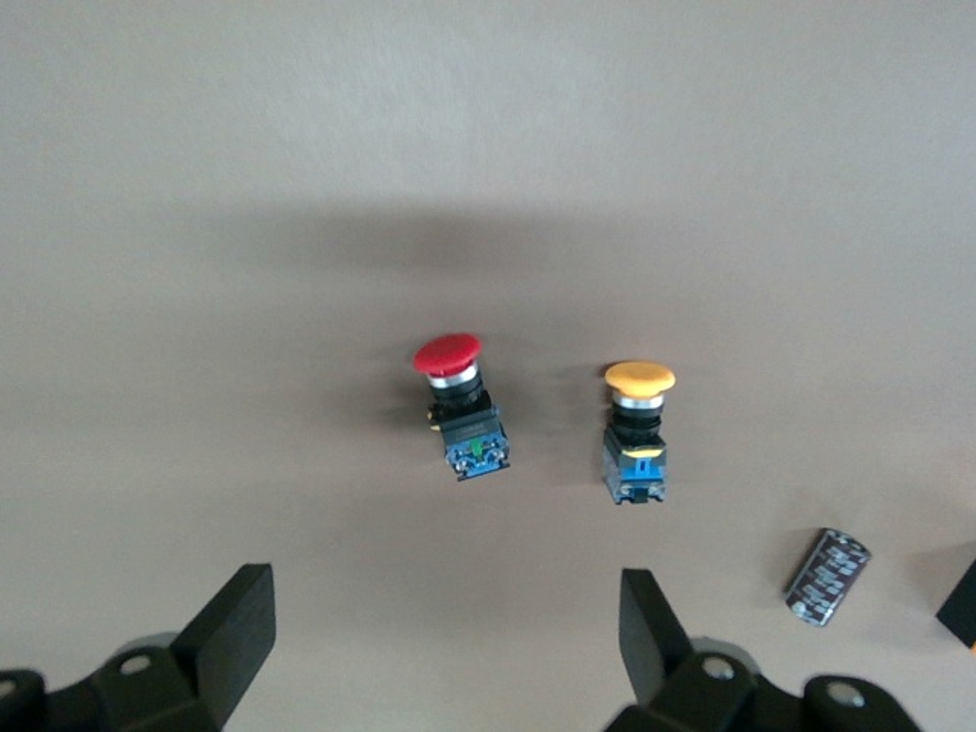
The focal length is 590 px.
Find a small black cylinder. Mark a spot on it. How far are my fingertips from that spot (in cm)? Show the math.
Where the fingertips would meet: pixel (452, 583), depth ≈ 16.4 cm
Small black cylinder: pixel (827, 574), depth ≈ 39.6 cm
Forward = object depth - fingertip depth = 39.6 - 16.4 = 23.2 cm
Right of the fingertips ≈ 23.8 cm
Down from the fingertips ≈ 8.0 cm
Straight-line distance = sqrt(forward^2 + right^2 + down^2) = sqrt(23.2^2 + 23.8^2 + 8.0^2) = 34.2 cm
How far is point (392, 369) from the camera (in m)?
0.347
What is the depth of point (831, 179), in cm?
33.0
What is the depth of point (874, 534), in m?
0.416
